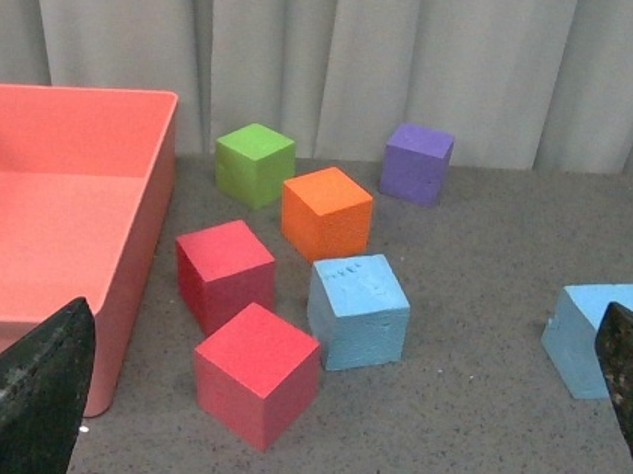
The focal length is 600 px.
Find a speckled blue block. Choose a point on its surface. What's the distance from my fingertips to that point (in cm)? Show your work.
Where the fingertips would meet: pixel (346, 321), depth ≈ 10.2 cm
Speckled blue block: pixel (357, 309), depth ≈ 42.6 cm
Forward = object depth − fingertip depth = 42.6 − 10.2 = 32.4 cm
Right of the fingertips ≈ 4.1 cm
Down from the fingertips ≈ 5.0 cm
Total distance = √(forward² + right² + down²) = √(32.4² + 4.1² + 5.0²) = 33.0 cm
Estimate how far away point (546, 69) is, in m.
0.666
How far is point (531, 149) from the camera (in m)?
0.724
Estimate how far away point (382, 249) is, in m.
0.582
